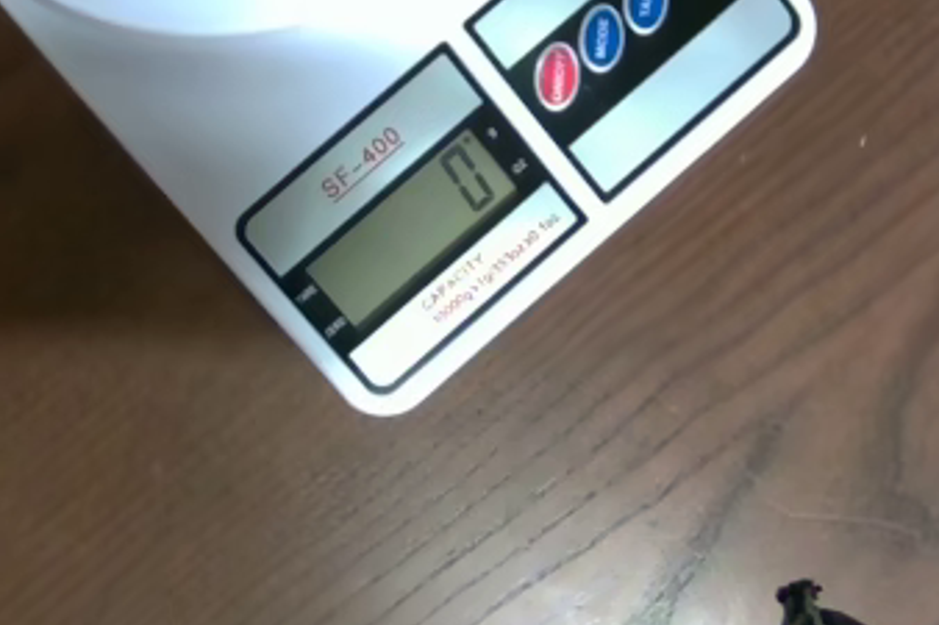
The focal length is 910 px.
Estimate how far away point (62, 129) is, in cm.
23.3
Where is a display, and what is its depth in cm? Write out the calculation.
Location: (440, 204)
Edges: (331, 298), (494, 159)
Apparent size = sqrt((494 - 331)^2 + (298 - 159)^2) = 214 px
Real size ≈ 5.1 cm
Depth = focal length * real size / apparent size = 910 * 5.1 / 214 = 21.7 cm
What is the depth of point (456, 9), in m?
0.213
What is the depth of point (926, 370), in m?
0.239
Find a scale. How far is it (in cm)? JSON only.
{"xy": [415, 43], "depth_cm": 21.3}
